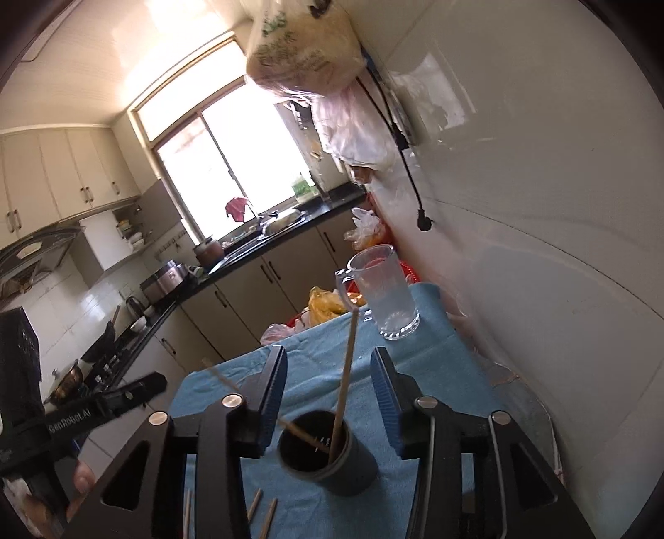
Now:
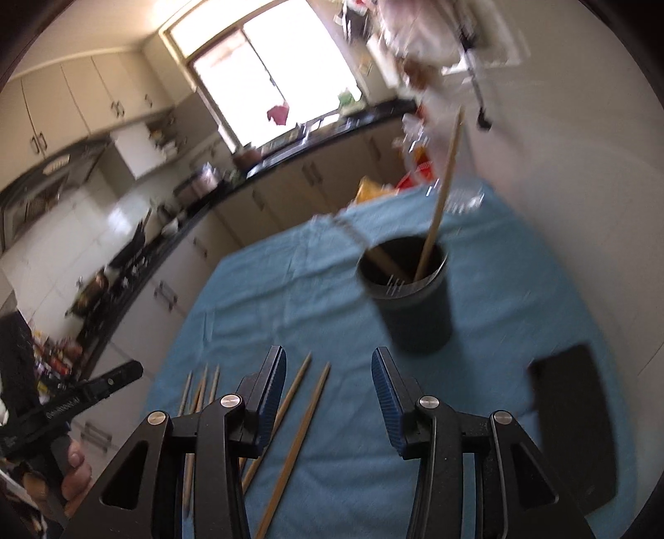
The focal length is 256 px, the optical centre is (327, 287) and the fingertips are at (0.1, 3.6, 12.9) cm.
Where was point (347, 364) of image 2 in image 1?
[291, 498]
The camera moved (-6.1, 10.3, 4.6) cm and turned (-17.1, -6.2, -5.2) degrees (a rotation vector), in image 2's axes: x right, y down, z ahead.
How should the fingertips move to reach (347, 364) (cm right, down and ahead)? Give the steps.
Match in image 1: (291, 498)
Lens distortion: too large to triangulate
Depth ≈ 27.7 cm
Right of the camera ≈ 2.2 cm
Down from the camera ≈ 8.7 cm
Offset = (right, down, depth) − fingertips = (2.2, 8.7, 27.7) − (0.1, 3.6, 12.9) = (2.1, 5.1, 14.8) cm
Would closing now pinch that exact spot? no
